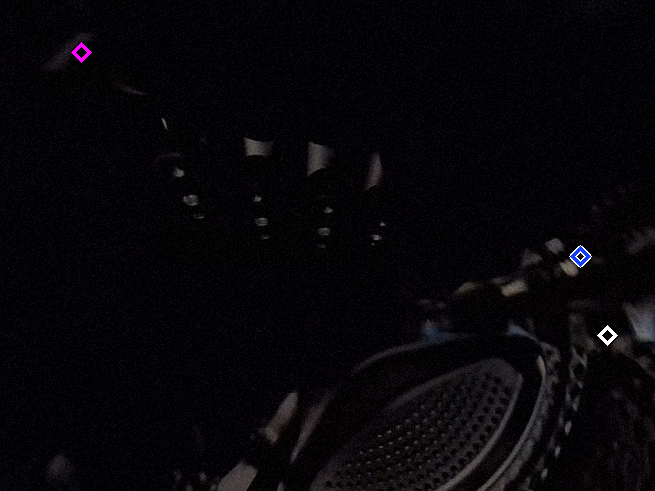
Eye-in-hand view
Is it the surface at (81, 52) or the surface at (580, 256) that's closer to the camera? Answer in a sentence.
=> Of the two, the surface at (81, 52) and the surface at (580, 256), the one nearest the camera is the surface at (81, 52).
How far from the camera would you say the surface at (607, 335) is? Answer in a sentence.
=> The surface at (607, 335) has a depth from the camera of 12.5 cm.
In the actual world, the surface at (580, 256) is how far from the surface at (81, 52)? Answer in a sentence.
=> Measured point to point, the surface at (580, 256) and the surface at (81, 52) are 24.3 cm apart.
